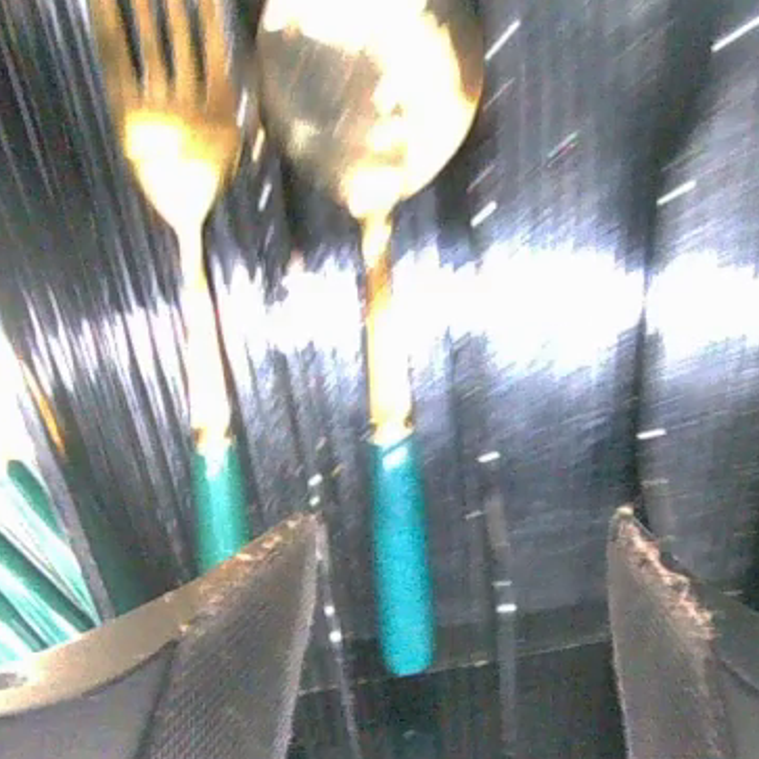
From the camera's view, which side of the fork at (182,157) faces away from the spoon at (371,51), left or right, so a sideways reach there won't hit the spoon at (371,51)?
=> left
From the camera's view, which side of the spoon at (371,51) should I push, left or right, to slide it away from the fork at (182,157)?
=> left
